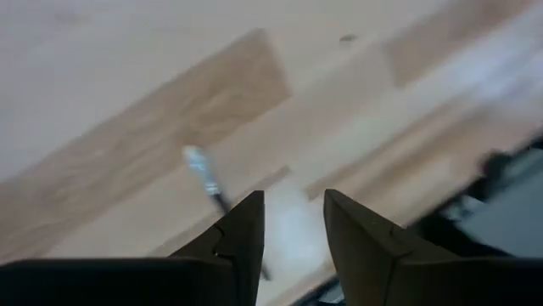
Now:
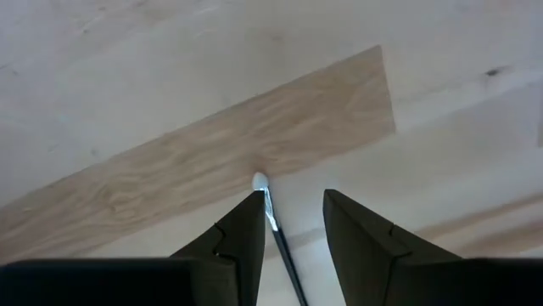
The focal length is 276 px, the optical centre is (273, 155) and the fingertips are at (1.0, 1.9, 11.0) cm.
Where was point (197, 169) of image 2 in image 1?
[133, 152]
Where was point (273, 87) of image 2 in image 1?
[185, 71]
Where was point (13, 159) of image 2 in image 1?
out of view
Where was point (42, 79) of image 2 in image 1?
out of view
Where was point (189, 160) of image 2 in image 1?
[124, 144]
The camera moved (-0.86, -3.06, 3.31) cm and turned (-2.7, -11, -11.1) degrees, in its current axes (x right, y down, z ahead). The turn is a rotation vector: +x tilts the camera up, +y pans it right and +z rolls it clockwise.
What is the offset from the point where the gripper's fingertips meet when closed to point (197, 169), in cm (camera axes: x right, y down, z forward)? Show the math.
In image 1: (133, 152)
Lens distortion: small
Corrected for the turn = (133, 152) rotated by (2.7, 11, 11.1) degrees = (198, 120)
Disparity in y = 120 - 169 = -49 px
Pixels from centre = 120 - 155 = -35 px
Depth = (focal length * move down - pixels from centre * move ahead) / disparity = (276 * (-3.06) - (-35) * 3.31) / (-49) = (-844.56 - (-115.85)) / (-49) = -728.71 / (-49) = 14.9 cm
Right of the camera = (x - centre x) * depth / focal length = (197 - 273) * 14.9 / 276 = -4.1 cm
Down from the camera = (y - centre y) * depth / focal length = (169 - 155) * 14.9 / 276 = 0.8 cm
Offset = (right, down, depth) - fingertips = (-4.1, 0.8, 14.9) - (1.0, 1.9, 11.0) = (-5.1, -1.1, 3.9) cm
Would closing now pinch that exact spot? no
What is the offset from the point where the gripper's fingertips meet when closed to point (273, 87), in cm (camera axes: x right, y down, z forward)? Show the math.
In image 1: (185, 71)
Lens distortion: small
Corrected for the turn = (185, 71) rotated by (2.7, 11, 11.1) degrees = (258, 50)
Disparity in y = 50 - 87 = -37 px
Pixels from centre = 50 - 155 = -105 px
Depth = (focal length * move down - pixels from centre * move ahead) / disparity = (276 * (-3.06) - (-105) * 3.31) / (-37) = (-844.56 - (-347.55)) / (-37) = -497.01 / (-37) = 13.4 cm
Right of the camera = (x - centre x) * depth / focal length = (273 - 273) * 13.4 / 276 = 0.0 cm
Down from the camera = (y - centre y) * depth / focal length = (87 - 155) * 13.4 / 276 = -3.3 cm
Offset = (right, down, depth) - fingertips = (0.0, -3.3, 13.4) - (1.0, 1.9, 11.0) = (-1.0, -5.2, 2.4) cm
Would closing now pinch that exact spot? no
